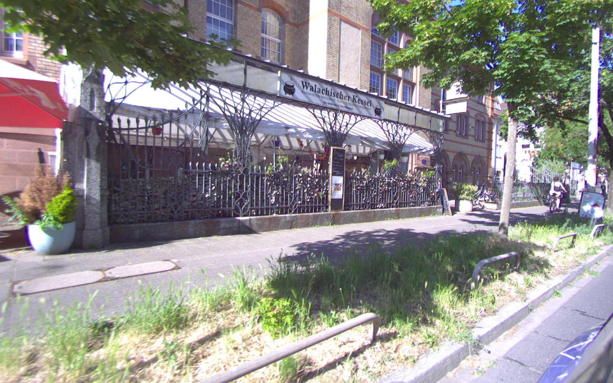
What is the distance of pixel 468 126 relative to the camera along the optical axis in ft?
90.4

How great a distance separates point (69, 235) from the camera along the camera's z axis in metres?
4.75

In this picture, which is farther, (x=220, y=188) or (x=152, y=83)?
(x=220, y=188)

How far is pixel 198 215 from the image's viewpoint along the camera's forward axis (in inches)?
262

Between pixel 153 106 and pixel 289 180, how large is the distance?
335cm

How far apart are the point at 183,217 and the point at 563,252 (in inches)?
285

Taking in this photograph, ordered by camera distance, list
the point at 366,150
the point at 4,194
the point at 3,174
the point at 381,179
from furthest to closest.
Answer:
the point at 366,150 → the point at 381,179 → the point at 3,174 → the point at 4,194

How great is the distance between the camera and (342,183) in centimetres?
920

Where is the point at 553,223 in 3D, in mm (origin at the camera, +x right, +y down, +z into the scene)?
(6686, 829, 9097)

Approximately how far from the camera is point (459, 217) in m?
11.5

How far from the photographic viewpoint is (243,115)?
715 centimetres

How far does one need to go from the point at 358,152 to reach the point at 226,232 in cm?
962

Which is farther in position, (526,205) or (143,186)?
(526,205)

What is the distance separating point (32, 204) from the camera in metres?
4.55

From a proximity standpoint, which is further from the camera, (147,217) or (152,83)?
(147,217)

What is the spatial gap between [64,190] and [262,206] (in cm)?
390

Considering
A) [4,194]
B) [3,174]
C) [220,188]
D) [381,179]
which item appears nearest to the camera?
[4,194]

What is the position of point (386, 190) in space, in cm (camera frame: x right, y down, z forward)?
(259, -2, 1077)

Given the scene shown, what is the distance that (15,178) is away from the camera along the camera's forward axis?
7.69 metres

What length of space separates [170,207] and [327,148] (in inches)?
174

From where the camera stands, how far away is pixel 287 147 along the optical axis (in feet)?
42.2

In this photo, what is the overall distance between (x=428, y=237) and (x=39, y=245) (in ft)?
22.9

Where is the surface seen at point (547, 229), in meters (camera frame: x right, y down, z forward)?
(6.26, 0.96, 8.73)
